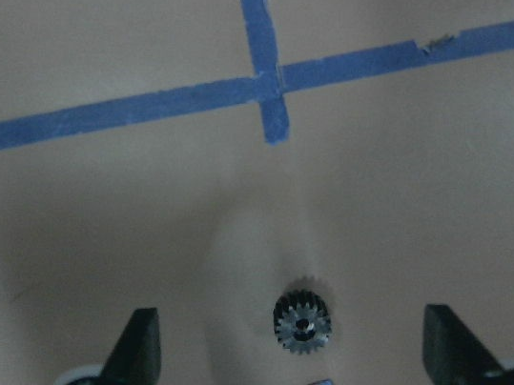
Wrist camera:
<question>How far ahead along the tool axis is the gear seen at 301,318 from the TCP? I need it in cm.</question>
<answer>1.0 centimetres.</answer>
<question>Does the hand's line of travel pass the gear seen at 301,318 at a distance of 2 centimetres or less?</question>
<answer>Yep.</answer>
